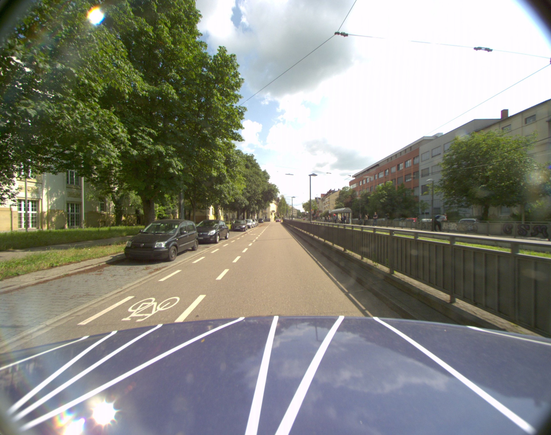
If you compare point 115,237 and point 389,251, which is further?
point 115,237

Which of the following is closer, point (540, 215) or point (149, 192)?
point (149, 192)

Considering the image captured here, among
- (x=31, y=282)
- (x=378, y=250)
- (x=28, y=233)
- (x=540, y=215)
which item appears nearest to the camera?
(x=378, y=250)

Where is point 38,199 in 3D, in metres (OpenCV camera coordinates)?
(-25.16, -2.08, 20.45)

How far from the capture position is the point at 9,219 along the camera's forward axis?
17969mm

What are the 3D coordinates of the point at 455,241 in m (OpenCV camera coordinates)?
(11.44, 1.38, 12.37)

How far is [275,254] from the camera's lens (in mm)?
8732

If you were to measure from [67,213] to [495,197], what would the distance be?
1875 inches

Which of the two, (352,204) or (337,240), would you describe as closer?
(337,240)

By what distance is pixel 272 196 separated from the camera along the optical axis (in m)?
40.3

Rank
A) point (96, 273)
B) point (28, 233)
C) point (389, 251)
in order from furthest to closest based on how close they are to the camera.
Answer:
point (28, 233)
point (96, 273)
point (389, 251)

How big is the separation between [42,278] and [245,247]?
746 centimetres

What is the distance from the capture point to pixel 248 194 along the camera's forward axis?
3315 centimetres

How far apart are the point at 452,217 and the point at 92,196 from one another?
48177mm

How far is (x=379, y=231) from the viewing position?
2135cm

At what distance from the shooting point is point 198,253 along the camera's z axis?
368 inches

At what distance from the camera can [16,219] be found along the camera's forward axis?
61.0 ft

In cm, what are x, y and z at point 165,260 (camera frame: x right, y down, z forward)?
(-385, 140, 667)

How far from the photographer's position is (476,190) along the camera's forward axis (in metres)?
22.2

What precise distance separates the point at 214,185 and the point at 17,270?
13.7 meters

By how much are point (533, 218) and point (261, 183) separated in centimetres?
3571

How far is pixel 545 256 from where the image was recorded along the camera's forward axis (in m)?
7.79

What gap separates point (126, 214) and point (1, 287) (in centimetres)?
3551
